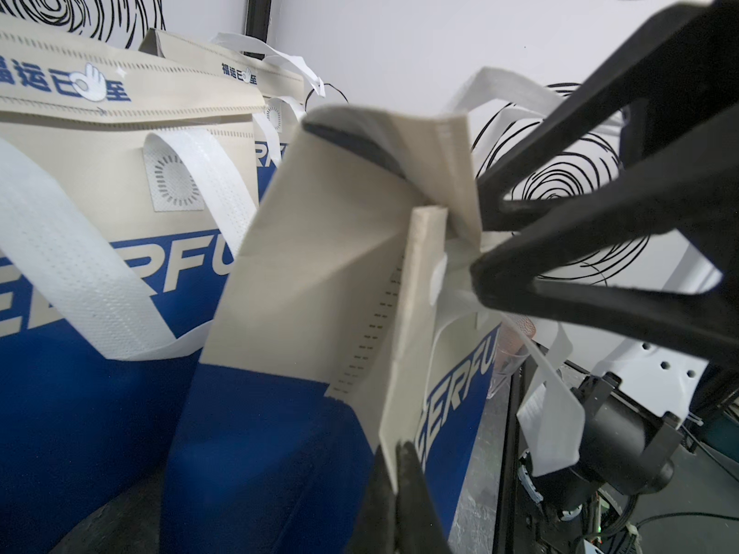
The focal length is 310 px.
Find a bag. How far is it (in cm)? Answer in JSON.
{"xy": [81, 118], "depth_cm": 14.1}
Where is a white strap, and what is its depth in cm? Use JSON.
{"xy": [241, 43], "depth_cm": 35.5}
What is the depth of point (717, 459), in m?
0.509
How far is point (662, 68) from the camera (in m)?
0.088
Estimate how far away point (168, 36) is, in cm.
29.4
